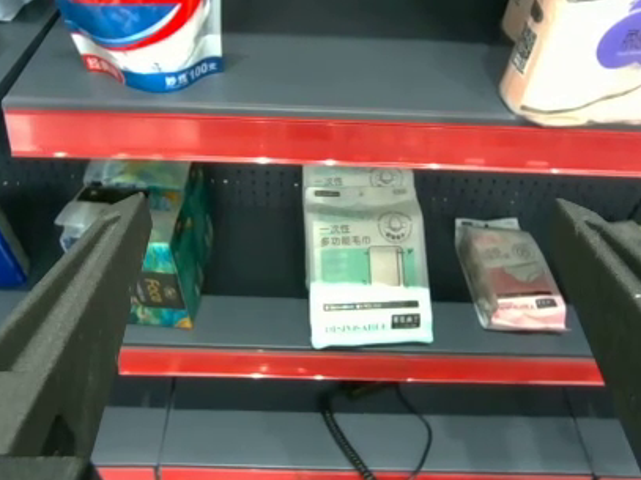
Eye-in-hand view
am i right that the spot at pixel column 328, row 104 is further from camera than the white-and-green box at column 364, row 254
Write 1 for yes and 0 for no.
0
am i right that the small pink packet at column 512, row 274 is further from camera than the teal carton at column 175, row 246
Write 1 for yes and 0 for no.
1
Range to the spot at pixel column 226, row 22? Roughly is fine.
53 centimeters
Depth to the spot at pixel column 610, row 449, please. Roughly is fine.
102 centimeters
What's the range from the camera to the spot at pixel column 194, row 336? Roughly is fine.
71 centimeters
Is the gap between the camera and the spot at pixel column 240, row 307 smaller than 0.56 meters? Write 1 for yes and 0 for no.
0
